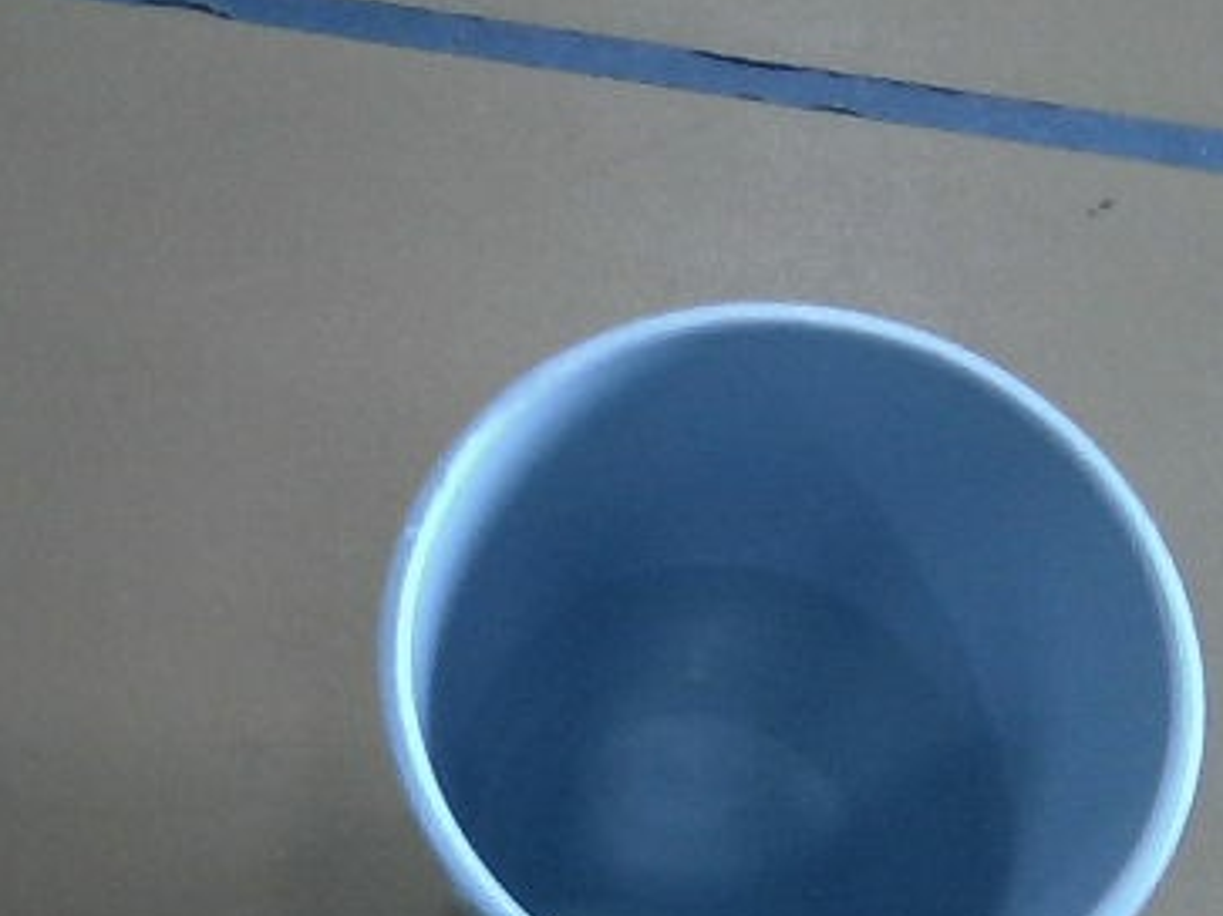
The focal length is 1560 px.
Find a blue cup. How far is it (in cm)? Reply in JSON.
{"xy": [793, 658], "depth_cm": 22.3}
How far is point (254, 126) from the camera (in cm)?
30.4
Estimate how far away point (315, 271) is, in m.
0.292
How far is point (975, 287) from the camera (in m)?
0.288
